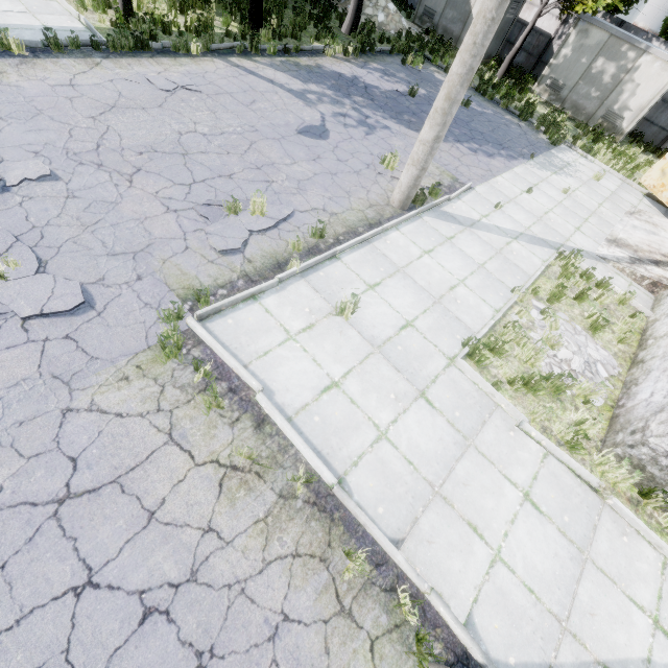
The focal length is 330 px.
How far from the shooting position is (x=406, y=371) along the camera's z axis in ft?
18.1

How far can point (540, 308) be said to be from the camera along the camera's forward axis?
747cm

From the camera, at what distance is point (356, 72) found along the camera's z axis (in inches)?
519

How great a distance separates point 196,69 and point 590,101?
19428mm

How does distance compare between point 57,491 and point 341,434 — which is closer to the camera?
point 57,491

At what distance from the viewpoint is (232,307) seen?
531 centimetres

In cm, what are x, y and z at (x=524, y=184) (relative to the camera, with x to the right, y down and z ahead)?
(642, -505, 1127)

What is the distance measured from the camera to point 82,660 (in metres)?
2.86

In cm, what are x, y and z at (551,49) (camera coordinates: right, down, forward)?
(1312, -1715, 2014)

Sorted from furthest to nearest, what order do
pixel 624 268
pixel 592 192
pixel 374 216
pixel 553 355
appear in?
pixel 592 192 > pixel 624 268 > pixel 374 216 > pixel 553 355

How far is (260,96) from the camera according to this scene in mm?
9773

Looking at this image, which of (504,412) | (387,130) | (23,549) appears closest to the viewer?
(23,549)

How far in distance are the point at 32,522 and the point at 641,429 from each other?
314 inches

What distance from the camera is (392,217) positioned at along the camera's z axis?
8.00 metres

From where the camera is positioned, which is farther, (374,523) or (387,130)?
(387,130)

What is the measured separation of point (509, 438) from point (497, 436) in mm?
225

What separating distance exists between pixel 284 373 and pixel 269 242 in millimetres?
2799

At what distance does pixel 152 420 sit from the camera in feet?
13.4

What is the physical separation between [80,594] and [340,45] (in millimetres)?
17997

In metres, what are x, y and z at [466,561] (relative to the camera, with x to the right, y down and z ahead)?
(1.61, 2.76, 4.07)

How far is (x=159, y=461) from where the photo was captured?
3838 mm

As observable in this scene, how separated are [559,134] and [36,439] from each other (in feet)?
64.9

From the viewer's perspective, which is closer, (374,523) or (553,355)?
(374,523)
